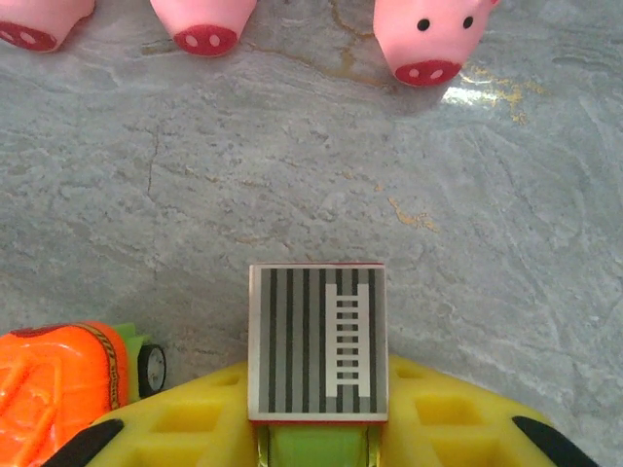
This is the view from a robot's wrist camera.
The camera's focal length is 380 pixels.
Seen from the camera, the table @ x=506, y=253 lies at a depth of 107 mm.
From where the picture was taken, the orange toy @ x=58, y=379 is about 70 mm away.
From the orange toy @ x=58, y=379 to the table @ x=506, y=253 it is 111 mm.
The camera depth at the striped toy @ x=316, y=336 is 69 mm.
The surface at x=496, y=108 lies at a distance from the surface at x=601, y=174 of about 35 mm.
By my estimate, the surface at x=127, y=125 is 115 mm from the camera.
The camera sees the surface at x=601, y=174 at a depth of 110 mm.
Looking through the camera, the surface at x=189, y=134 is about 114 mm away.
